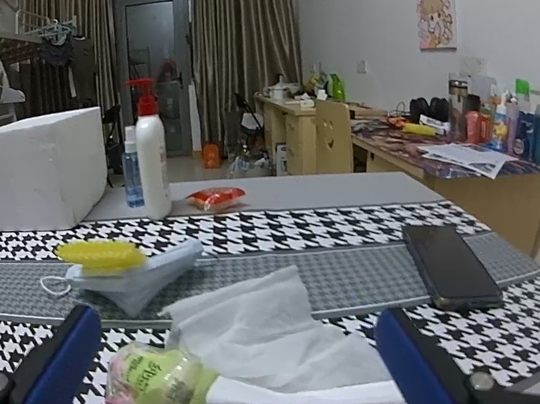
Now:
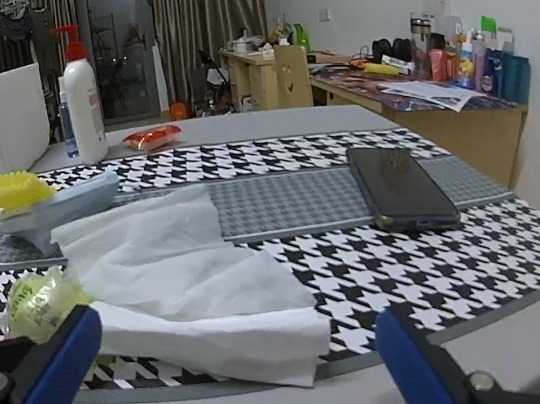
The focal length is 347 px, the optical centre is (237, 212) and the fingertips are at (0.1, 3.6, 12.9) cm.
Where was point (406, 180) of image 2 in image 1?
[455, 259]
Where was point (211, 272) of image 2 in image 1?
[313, 351]
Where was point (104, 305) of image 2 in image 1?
[221, 378]
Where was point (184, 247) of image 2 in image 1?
[286, 326]
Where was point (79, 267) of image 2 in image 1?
[190, 341]
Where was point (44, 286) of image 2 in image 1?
[176, 365]
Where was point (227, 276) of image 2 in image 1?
[329, 355]
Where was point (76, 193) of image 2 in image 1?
[166, 261]
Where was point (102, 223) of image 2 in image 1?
[213, 302]
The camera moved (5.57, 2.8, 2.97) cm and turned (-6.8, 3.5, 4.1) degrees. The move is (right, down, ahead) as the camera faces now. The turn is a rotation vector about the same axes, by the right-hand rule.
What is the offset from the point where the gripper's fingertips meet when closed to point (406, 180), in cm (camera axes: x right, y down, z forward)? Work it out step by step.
Same point in image 1: (455, 259)
Lens distortion: too large to triangulate
Depth ~ 29.5 cm
Right of the camera ~ 15.7 cm
Down from the camera ~ -2.9 cm
From the fingertips = (right, down, depth) - fingertips = (15.7, -2.9, 29.5) - (0.1, 3.6, 12.9) = (15.6, -6.5, 16.6) cm
Between the fingers? no
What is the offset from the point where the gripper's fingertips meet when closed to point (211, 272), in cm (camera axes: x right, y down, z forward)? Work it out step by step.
Same point in image 1: (313, 351)
Lens distortion: too large to triangulate
Depth ~ 18.7 cm
Right of the camera = (x - centre x) * depth / focal length = (211 - 237) * 18.7 / 347 = -1.4 cm
Down from the camera = (y - centre y) * depth / focal length = (272 - 212) * 18.7 / 347 = 3.2 cm
From the fingertips = (right, down, depth) - fingertips = (-1.4, 3.2, 18.7) - (0.1, 3.6, 12.9) = (-1.5, -0.4, 5.8) cm
Between the fingers? no
